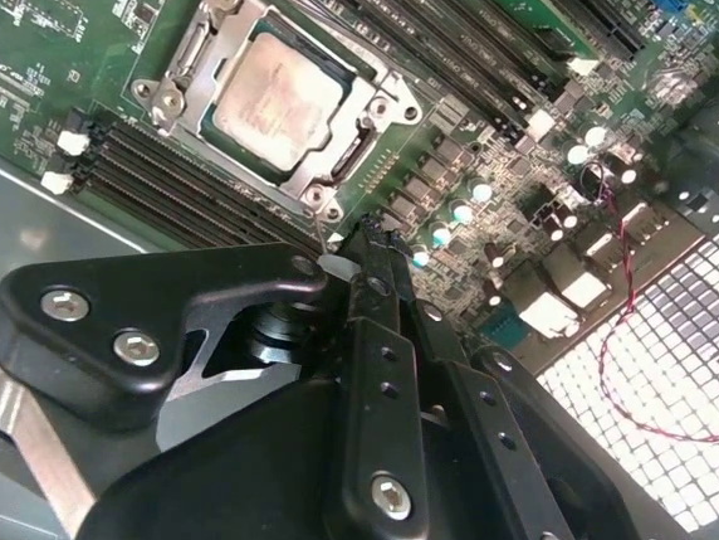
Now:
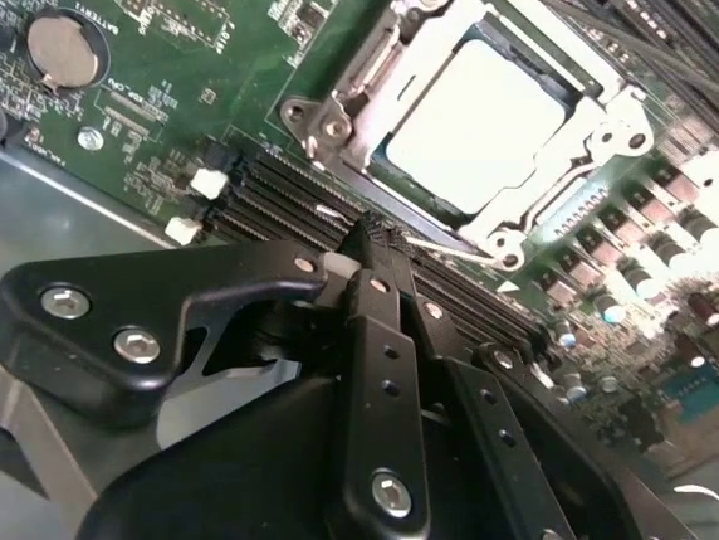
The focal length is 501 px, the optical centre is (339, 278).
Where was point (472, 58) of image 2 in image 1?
[265, 46]
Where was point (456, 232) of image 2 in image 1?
[279, 188]
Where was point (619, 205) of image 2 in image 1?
[410, 167]
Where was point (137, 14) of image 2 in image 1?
[12, 10]
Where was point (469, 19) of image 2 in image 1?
[256, 16]
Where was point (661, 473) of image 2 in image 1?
hidden
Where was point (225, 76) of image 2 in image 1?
[85, 60]
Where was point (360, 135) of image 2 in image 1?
[190, 106]
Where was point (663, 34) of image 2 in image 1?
[411, 30]
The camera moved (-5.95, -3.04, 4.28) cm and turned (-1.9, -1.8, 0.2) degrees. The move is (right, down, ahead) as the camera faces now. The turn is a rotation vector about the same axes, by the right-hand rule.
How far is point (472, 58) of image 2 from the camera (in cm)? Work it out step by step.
Match in image 1: (265, 46)
Lens distortion: small
Corrected for the turn = (265, 46) rotated by (1.9, 1.8, -0.2) degrees = (279, 27)
Shift in x = 279 - 472 = -193 px
Pixels from centre = 279 - 339 = -60 px
Depth = (focal length × move right - pixels from centre × move ahead) / shift = (501 × (-5.95) - (-60) × 4.28) / (-193) = (-2980.95 - (-256.8)) / (-193) = -2724.15 / (-193) = 14.1 cm
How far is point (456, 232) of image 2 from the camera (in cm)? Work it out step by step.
Match in image 1: (279, 188)
Lens distortion: small
Corrected for the turn = (279, 188) rotated by (1.9, 1.8, -0.2) degrees = (294, 171)
Shift in x = 294 - 456 = -162 px
Pixels from centre = 294 - 339 = -45 px
Depth = (focal length × move right - pixels from centre × move ahead) / shift = (501 × (-5.95) - (-45) × 4.28) / (-162) = (-2980.95 - (-192.6)) / (-162) = -2788.35 / (-162) = 17.2 cm
